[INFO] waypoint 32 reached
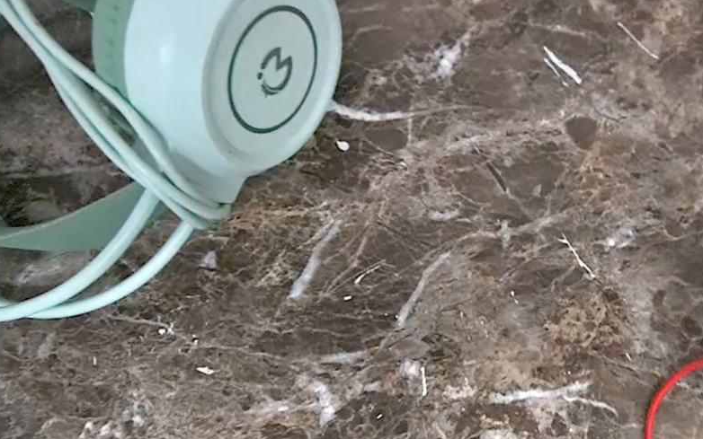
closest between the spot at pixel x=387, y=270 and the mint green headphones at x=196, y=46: mint green headphones at x=196, y=46
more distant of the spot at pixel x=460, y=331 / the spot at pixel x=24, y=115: spot at pixel x=24, y=115
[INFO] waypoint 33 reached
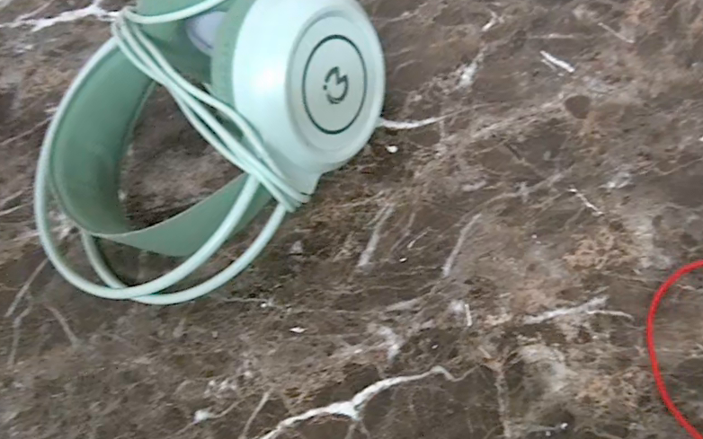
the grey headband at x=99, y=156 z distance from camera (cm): 45.3
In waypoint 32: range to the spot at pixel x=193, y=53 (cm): 24.7
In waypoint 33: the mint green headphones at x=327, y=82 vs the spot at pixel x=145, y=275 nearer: mint green headphones at x=327, y=82
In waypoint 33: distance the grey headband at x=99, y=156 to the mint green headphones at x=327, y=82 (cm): 17.0
